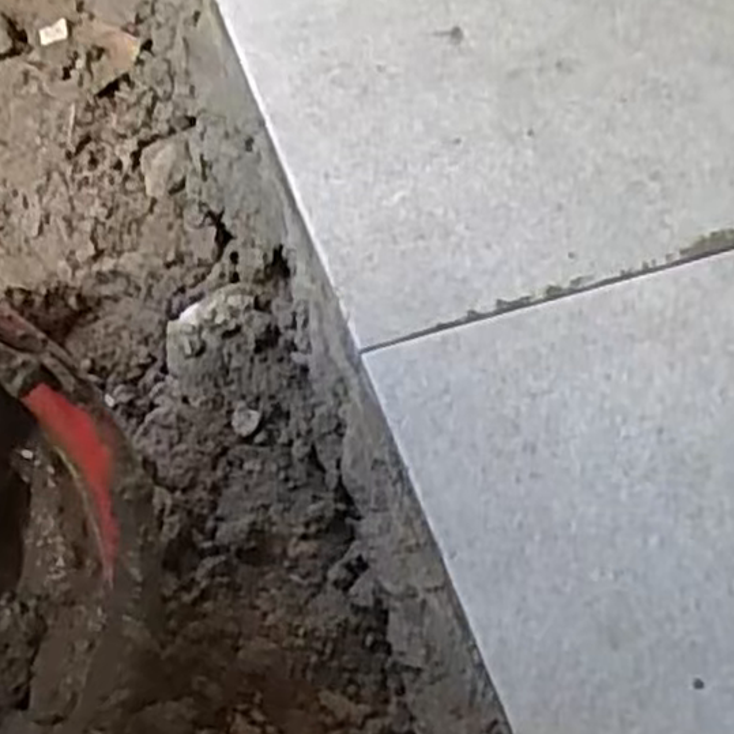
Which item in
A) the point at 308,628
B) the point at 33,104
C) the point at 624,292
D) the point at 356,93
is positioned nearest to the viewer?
the point at 308,628

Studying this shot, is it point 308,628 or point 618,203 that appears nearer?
point 308,628

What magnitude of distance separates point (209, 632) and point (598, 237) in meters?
0.362

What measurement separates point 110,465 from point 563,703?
10.12 inches

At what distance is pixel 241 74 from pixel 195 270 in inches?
6.29

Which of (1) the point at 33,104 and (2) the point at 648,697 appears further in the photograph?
(1) the point at 33,104

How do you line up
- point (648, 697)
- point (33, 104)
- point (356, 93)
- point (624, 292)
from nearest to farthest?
point (648, 697)
point (624, 292)
point (356, 93)
point (33, 104)

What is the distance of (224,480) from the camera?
2.151 ft

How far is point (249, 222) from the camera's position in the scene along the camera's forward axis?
0.728 meters

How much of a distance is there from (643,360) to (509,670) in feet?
0.703

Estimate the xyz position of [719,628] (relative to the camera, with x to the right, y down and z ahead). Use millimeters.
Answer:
(183, 137, 541)

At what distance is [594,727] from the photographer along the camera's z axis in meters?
0.511

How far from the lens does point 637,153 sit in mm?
736

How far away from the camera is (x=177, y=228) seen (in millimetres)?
780

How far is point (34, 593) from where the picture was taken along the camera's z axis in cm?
50.3

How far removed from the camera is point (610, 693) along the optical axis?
20.49 inches

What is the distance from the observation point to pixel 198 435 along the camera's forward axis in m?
0.663

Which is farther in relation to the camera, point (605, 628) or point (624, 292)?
point (624, 292)

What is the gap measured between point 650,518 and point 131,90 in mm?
571

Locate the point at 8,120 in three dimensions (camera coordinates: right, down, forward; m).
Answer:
(-0.313, -0.215, 0.866)

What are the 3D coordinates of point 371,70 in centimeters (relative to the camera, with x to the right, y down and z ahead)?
(0.1, -22.7, 78.3)

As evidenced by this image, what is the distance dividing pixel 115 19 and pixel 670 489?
2.110 feet

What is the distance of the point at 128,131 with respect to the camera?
0.856m
